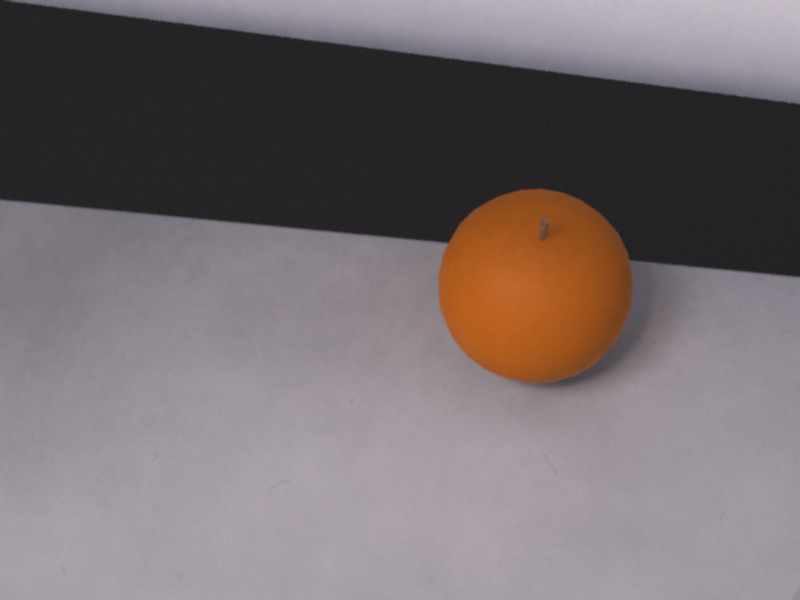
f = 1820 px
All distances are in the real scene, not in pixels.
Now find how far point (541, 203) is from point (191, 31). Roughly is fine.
Around 117 centimetres.
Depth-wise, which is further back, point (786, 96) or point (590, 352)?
Point (590, 352).
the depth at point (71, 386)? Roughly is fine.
Around 62 centimetres.
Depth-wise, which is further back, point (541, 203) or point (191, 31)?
Point (191, 31).
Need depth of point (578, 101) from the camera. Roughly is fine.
Around 168 centimetres.
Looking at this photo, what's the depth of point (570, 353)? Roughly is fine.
Around 59 centimetres.
